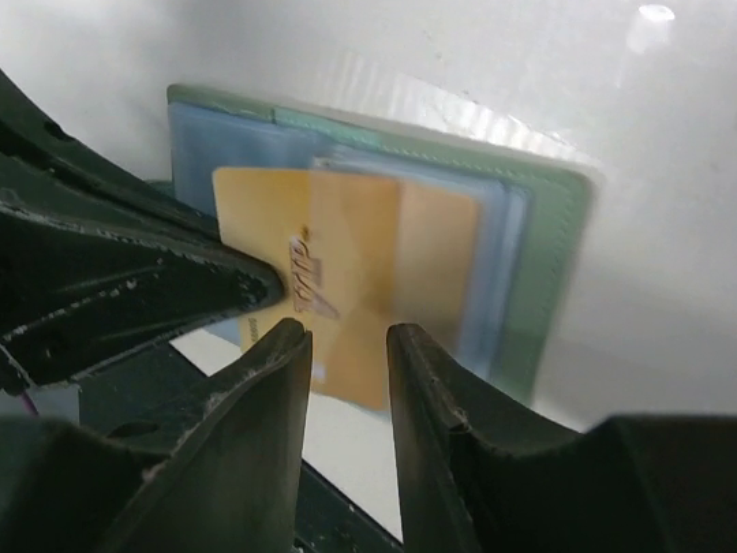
**Question:** distance camera the point at (445, 172)
Tell me briefly.
**Answer:** Roughly 15.3 centimeters from the viewpoint.

**Question:** How far would I have to move to get from the point at (445, 172) to the point at (276, 51) in a straight line? Tell me briefly.
**Answer:** About 7.4 centimeters.

**Question:** the depth at the point at (133, 183)? Answer in a sentence.
**Answer:** The camera is 16.5 centimeters from the point at (133, 183).

**Question:** Is the point at (406, 459) less than 20 centimeters out from the lens? Write 1 for yes and 0 for no.
**Answer:** 1

**Question:** Need the farther of the point at (276, 51) and the point at (98, 10) from the camera. Tell me briefly.
**Answer:** Farther: the point at (98, 10)

